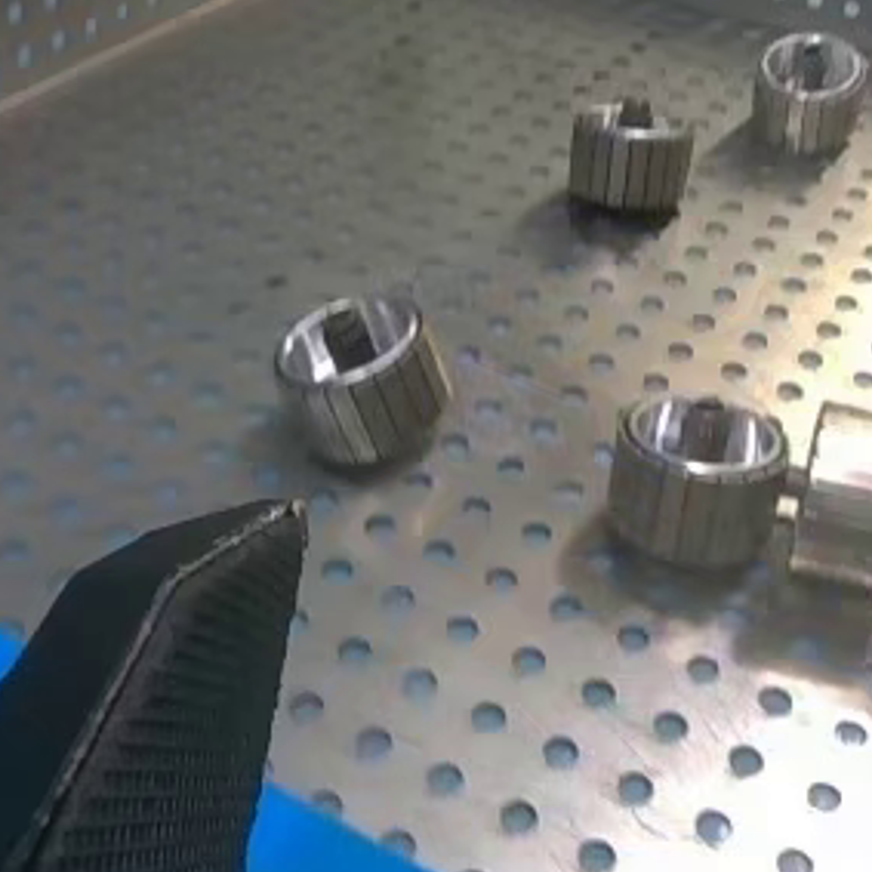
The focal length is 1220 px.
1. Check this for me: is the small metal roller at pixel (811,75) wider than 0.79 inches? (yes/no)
yes
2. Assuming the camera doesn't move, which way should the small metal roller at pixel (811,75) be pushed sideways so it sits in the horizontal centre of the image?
left
